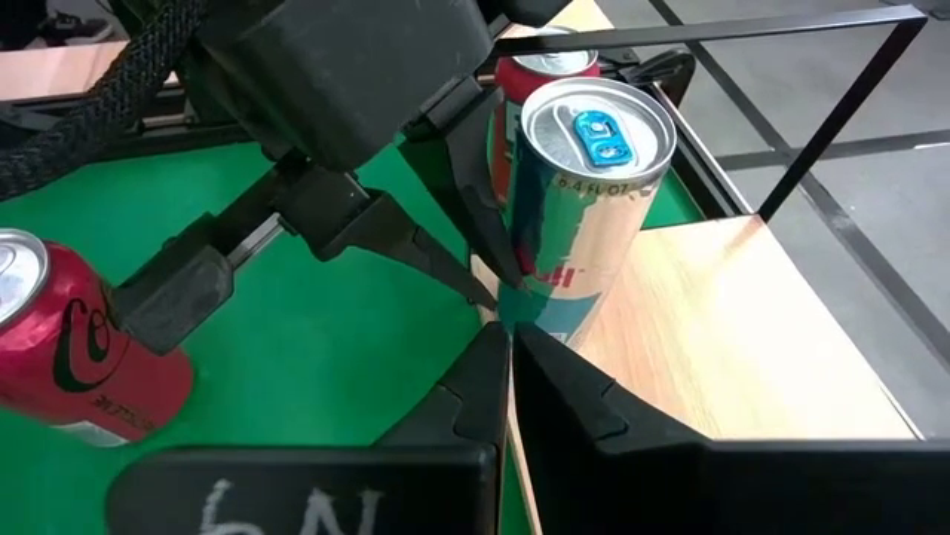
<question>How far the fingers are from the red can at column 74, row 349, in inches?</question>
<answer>About 7.8 in straight-line.</answer>
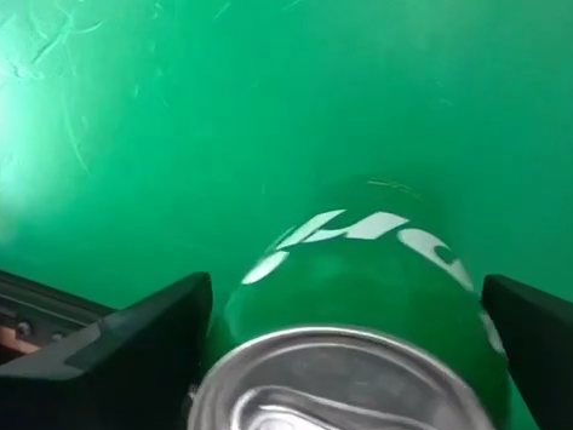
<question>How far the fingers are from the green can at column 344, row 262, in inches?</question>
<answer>About 1.7 in straight-line.</answer>
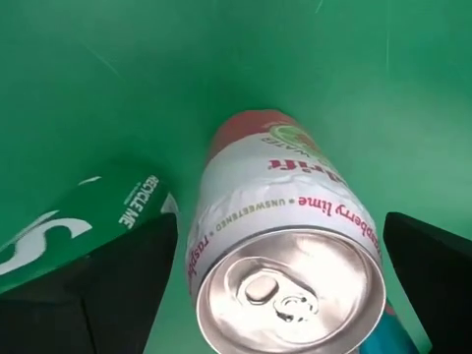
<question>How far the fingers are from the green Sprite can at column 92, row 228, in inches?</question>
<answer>About 3.1 in straight-line.</answer>
